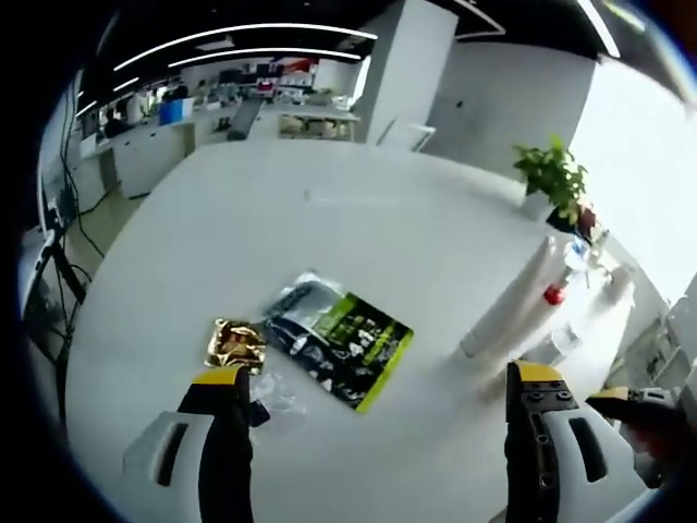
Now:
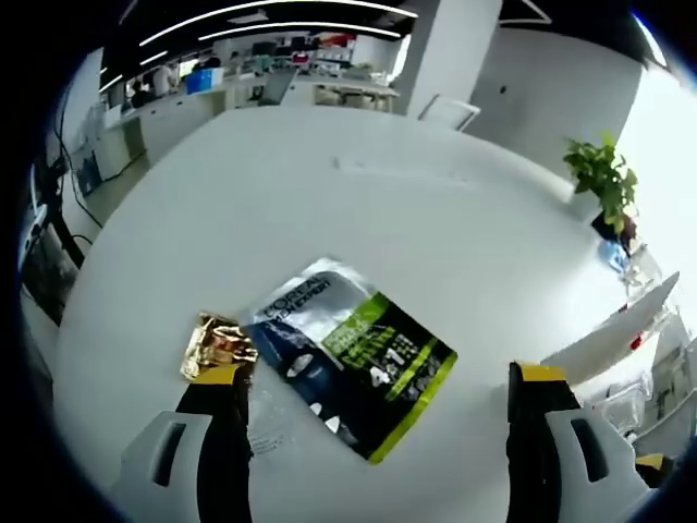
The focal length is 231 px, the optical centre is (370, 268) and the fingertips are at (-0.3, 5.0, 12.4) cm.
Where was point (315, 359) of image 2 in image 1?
[308, 340]
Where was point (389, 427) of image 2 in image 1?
[369, 385]
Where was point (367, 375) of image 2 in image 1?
[347, 348]
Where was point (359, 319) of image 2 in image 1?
[337, 311]
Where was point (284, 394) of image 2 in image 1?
[289, 367]
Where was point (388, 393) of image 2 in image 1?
[364, 360]
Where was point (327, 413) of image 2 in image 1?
[322, 377]
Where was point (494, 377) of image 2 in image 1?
[448, 347]
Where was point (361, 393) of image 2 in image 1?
[344, 361]
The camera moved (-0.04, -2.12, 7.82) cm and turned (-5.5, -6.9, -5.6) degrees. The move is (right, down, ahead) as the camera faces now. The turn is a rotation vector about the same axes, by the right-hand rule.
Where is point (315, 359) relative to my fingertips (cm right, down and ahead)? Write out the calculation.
Same point in image 1: (308, 340)
Lens distortion: small
Without the rotation = (308, 340) rotated by (5.5, 6.9, 5.6) degrees = (333, 310)
Shift in y = 310 - 359 = -49 px
Pixels from centre = 310 - 268 = 42 px
Depth = (focal length × move down - pixels from centre × move ahead) / shift = (231 × (-2.12) - 42 × 7.82) / (-49) = (-489.72 - 328.44) / (-49) = -818.16 / (-49) = 16.7 cm
Right of the camera ≈ -4.4 cm
Down from the camera ≈ 7.1 cm
Offset = (right, down, depth) - fingertips = (-4.4, 7.1, 16.7) - (-0.3, 5.0, 12.4) = (-4.1, 2.1, 4.3) cm
If I closed now, would that point be between the fingertips? no
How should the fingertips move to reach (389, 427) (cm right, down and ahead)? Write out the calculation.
Same point in image 1: (369, 385)
Lens distortion: too large to triangulate
Depth ≈ 13.9 cm
Right of the camera ≈ 1.3 cm
Down from the camera ≈ 11.6 cm
Offset = (right, down, depth) - fingertips = (1.3, 11.6, 13.9) - (-0.3, 5.0, 12.4) = (1.6, 6.6, 1.5) cm
If I closed now, would that point be between the fingertips? no
